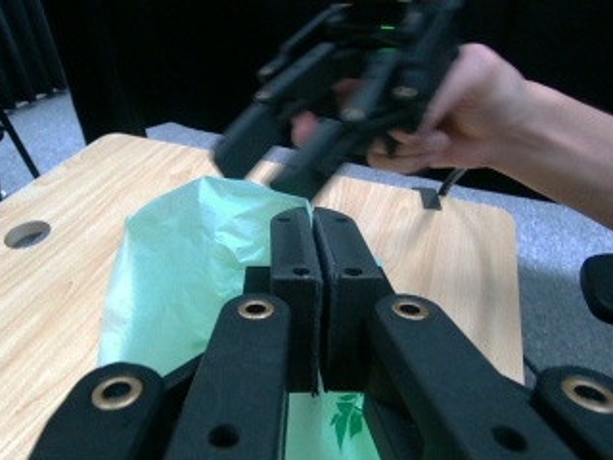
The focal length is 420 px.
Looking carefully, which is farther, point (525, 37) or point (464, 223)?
point (525, 37)

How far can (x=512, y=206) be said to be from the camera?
5.001 feet

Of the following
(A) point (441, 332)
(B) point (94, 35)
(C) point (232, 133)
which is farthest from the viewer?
(B) point (94, 35)

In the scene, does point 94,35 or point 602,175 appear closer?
point 602,175

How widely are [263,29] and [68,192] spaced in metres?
0.90

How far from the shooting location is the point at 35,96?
6.908ft

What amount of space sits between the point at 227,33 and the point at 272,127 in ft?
3.87

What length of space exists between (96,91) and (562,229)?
160.2 centimetres

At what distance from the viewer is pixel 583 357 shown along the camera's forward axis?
105.6cm

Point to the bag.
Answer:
[181,259]

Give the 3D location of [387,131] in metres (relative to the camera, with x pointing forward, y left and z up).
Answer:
(0.185, -0.035, 0.043)

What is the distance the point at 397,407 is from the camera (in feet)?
0.23

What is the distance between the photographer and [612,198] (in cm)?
30.5

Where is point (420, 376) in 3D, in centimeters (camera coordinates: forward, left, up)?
(5.7, -1.5, -2.0)

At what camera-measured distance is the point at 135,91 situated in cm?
137.1

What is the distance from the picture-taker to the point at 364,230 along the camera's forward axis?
47.4 centimetres

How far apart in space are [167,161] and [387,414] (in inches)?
22.23

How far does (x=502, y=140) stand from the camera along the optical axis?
27.4 cm
